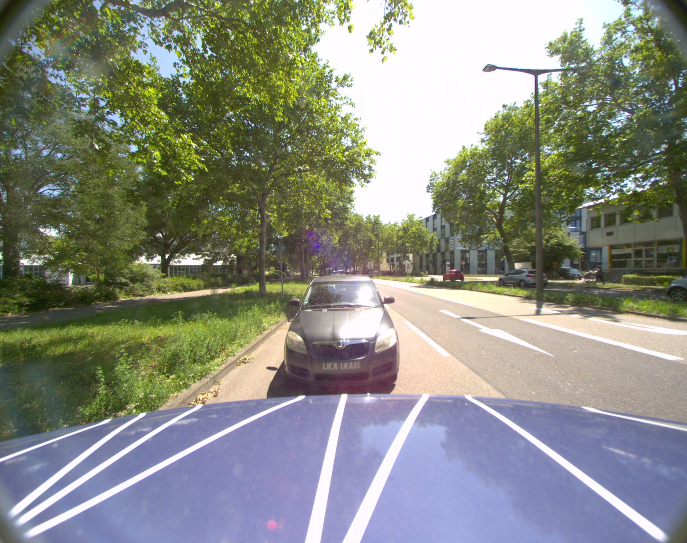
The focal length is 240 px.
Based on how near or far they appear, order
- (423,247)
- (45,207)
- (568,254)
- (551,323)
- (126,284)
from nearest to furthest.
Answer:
(551,323) → (45,207) → (126,284) → (568,254) → (423,247)

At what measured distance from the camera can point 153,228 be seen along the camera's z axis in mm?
26217

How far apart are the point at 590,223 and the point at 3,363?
1687 inches

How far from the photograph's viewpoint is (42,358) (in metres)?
4.30

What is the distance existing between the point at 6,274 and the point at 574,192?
32548mm

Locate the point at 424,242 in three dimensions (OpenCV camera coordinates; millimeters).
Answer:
(18667, -7295, 56419)

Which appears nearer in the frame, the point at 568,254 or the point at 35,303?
the point at 35,303

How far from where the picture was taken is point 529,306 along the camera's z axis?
401 inches

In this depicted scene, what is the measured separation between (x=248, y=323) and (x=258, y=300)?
659cm

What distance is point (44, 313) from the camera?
9700mm

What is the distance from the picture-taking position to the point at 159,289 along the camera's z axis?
1669cm

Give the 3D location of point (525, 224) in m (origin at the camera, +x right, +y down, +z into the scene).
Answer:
(20.04, -5.49, 26.81)

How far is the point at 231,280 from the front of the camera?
25772 millimetres

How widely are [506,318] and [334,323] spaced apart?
276 inches

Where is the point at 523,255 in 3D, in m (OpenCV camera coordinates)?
(27.47, -2.94, 37.15)

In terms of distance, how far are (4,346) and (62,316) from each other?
5.46m

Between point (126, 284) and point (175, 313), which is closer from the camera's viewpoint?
point (175, 313)

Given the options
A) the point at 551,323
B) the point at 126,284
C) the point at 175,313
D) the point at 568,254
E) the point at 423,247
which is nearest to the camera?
the point at 551,323

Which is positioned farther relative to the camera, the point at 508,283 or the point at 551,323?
the point at 508,283

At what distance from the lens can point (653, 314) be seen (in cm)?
711

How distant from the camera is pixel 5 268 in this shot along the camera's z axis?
37.9 feet

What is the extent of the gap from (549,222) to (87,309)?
1551 inches

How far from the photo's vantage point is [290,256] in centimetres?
5207
